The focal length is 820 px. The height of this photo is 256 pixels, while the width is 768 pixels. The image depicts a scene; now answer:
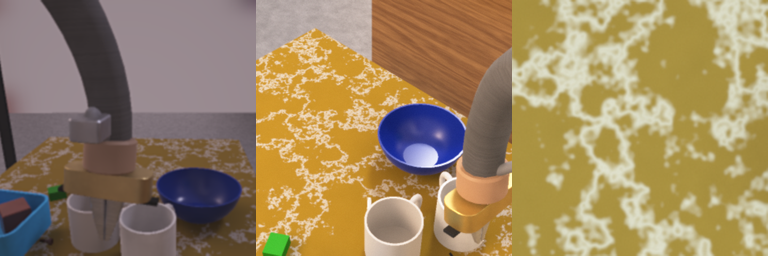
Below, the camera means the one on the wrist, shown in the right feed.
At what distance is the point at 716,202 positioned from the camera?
0.780 feet

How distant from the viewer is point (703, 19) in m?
0.245

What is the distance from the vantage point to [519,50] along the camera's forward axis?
0.240 meters

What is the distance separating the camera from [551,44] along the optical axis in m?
0.241

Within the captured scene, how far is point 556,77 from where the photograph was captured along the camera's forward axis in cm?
24.0

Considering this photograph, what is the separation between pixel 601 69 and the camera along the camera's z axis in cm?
24.1
